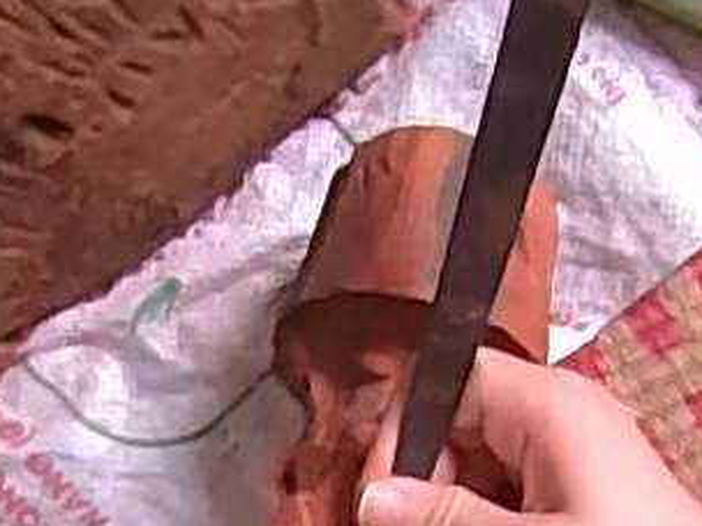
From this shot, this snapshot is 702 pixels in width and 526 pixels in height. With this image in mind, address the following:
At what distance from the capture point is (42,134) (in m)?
0.493

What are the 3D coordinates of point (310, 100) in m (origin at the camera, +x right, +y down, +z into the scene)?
(-0.014, -0.057, 0.510)

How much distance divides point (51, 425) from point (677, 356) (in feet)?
0.761

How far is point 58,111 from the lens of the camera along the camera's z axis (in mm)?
490

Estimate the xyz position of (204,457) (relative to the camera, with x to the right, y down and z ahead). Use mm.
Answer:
(-54, 72, 519)

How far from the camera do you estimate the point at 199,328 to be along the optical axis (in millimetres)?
520

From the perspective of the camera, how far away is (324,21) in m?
0.494

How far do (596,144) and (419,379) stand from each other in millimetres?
155

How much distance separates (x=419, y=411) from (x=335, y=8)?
0.584ft

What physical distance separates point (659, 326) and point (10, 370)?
0.240 meters

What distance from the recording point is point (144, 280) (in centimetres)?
52.1

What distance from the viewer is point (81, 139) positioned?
1.632 ft

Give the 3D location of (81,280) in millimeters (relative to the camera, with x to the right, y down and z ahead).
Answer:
(-98, 7, 525)

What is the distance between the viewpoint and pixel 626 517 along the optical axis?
34.4 centimetres

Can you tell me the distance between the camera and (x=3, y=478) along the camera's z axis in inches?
21.09

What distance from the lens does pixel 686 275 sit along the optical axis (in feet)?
1.622

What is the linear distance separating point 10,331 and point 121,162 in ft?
0.258
